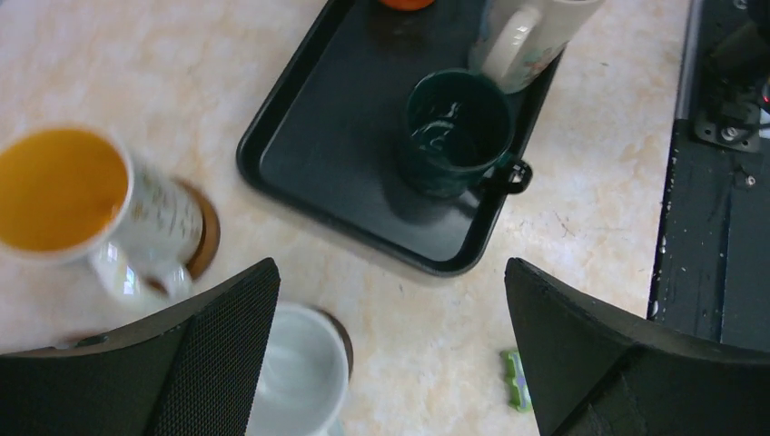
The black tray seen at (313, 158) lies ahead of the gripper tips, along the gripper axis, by 20.7 centimetres.
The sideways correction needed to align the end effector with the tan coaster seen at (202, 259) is 16.5 centimetres to the left.
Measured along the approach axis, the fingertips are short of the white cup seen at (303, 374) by 3.1 centimetres.
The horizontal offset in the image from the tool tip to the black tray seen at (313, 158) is 7.6 centimetres to the left.
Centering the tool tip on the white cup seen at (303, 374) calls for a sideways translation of 7.4 centimetres to the left.
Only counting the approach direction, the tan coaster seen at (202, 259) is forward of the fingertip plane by 11.0 centimetres.
